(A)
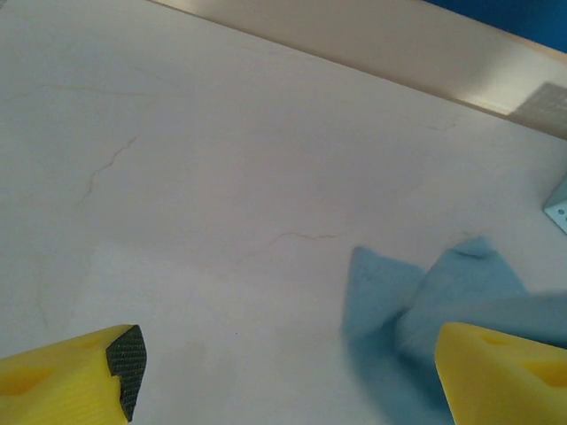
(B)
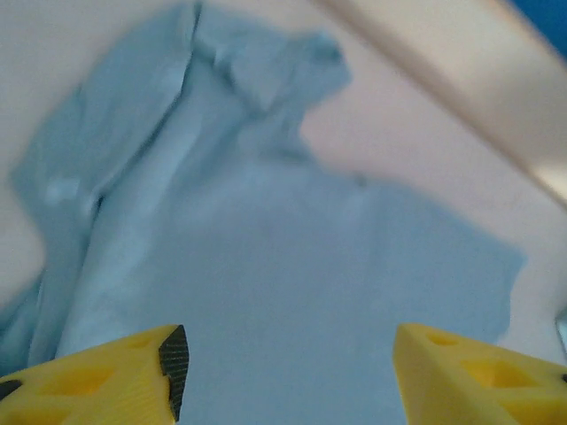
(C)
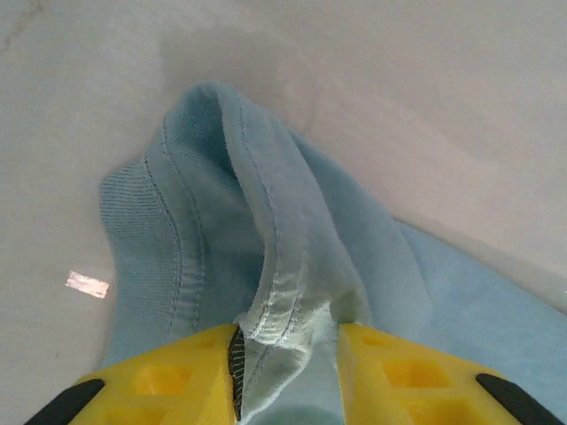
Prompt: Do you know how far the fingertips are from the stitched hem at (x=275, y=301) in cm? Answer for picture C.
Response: 1.6 centimeters

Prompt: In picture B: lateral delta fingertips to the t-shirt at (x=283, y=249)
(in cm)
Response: left by 0.3 centimeters

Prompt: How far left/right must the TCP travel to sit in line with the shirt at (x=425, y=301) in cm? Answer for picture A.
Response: right by 16.9 centimeters

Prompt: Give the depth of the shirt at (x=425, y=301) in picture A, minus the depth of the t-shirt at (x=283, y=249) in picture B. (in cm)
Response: 8.4 centimeters

